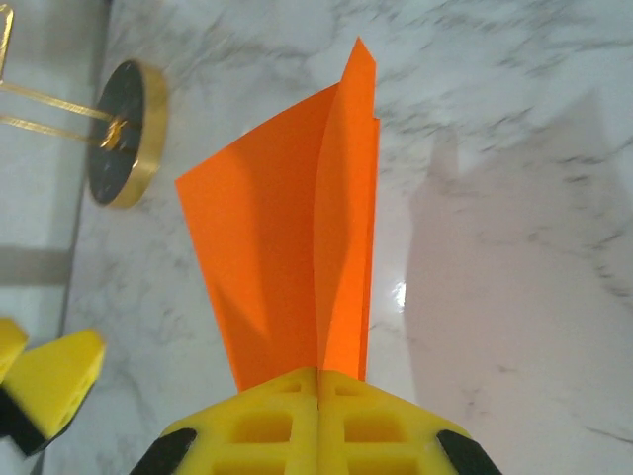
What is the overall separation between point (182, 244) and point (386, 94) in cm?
20.5

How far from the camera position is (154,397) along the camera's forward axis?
32.3 centimetres

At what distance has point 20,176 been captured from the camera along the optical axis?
517 mm

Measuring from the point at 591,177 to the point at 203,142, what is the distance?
10.54 inches

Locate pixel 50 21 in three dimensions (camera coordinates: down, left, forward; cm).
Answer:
(-30.6, 37.0, 53.9)

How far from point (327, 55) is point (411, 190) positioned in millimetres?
105

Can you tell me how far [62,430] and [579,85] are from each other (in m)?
0.323

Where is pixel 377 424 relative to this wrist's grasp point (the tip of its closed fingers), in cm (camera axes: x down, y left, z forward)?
(-0.2, -1.1, -2.2)

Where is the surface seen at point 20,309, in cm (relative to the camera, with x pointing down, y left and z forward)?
(9.3, 40.0, 52.1)

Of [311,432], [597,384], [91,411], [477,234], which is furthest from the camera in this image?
[91,411]

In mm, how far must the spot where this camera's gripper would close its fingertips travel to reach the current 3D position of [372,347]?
99

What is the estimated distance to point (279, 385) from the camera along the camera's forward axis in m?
0.081

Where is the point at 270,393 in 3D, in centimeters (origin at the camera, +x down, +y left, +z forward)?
(3.0, 0.9, 7.7)

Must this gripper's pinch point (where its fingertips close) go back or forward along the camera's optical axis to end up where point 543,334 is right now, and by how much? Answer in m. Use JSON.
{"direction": "forward", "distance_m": 0.047}

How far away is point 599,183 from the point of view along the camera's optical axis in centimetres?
13.3

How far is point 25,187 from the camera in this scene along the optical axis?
522 millimetres

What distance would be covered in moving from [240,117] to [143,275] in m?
0.180

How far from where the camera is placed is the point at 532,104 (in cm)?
15.1

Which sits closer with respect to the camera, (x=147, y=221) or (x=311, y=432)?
(x=311, y=432)

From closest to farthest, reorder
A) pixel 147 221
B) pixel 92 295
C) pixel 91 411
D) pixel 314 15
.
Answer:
1. pixel 314 15
2. pixel 147 221
3. pixel 91 411
4. pixel 92 295

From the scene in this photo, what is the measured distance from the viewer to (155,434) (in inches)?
12.42

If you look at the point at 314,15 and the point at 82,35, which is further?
the point at 82,35

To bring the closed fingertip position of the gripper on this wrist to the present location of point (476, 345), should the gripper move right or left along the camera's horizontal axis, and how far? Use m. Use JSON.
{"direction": "right", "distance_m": 0.064}

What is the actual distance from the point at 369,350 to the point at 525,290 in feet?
0.251

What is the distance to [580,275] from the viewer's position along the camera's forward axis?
5.29 inches

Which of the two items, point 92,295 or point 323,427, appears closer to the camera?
point 323,427

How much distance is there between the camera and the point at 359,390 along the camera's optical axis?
3.09 inches
